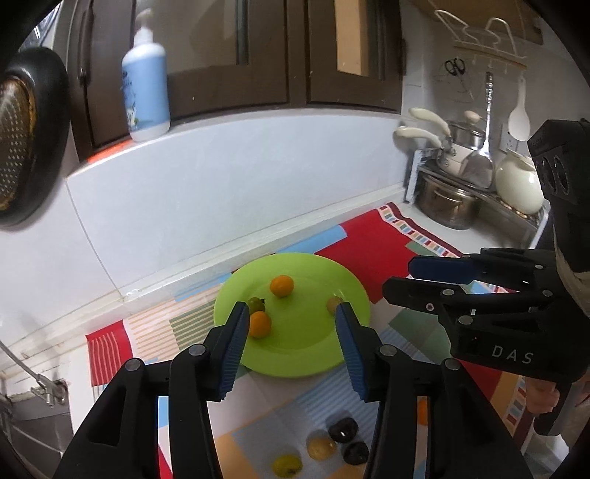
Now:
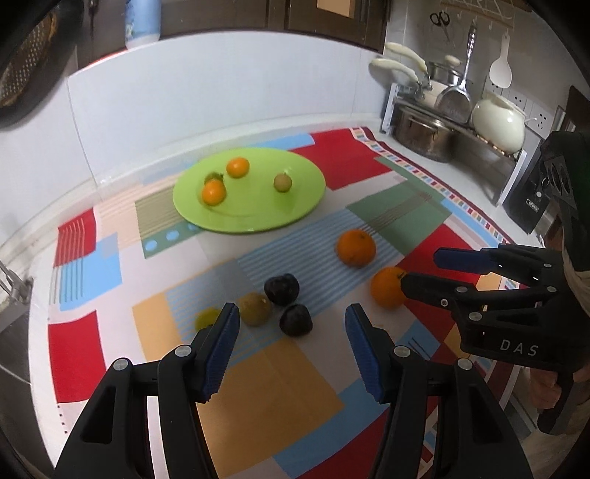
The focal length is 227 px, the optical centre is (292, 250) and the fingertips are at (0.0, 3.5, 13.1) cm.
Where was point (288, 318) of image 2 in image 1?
[351, 454]
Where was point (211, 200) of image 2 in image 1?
[258, 334]
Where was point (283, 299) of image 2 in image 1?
[346, 438]
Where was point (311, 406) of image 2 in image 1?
out of view
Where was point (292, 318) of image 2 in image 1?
[355, 455]
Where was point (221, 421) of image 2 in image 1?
out of view
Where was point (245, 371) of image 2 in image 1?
out of view
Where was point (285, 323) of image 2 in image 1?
[348, 457]
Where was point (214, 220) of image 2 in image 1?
[267, 361]
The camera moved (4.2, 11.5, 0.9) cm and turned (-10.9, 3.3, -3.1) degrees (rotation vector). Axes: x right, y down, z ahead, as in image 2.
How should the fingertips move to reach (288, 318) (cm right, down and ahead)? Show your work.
In image 1: (351, 454)
Lens distortion: too large to triangulate
Estimated depth ≈ 17.4 cm
Right of the camera ≈ -0.3 cm
Down from the camera ≈ 5.4 cm
From the fingertips = (right, down, depth) - fingertips = (-0.3, 5.4, 17.4) - (0.0, 3.5, 13.1) = (-0.3, 1.9, 4.3) cm
Between the fingers? no
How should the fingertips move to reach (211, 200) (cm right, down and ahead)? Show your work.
In image 1: (258, 334)
Lens distortion: too large to triangulate
Estimated depth ≈ 27.3 cm
Right of the camera ≈ -10.3 cm
Down from the camera ≈ -6.4 cm
From the fingertips = (right, down, depth) - fingertips = (-10.3, -6.4, 27.3) - (0.0, 3.5, 13.1) = (-10.3, -9.9, 14.2) cm
Between the fingers? no
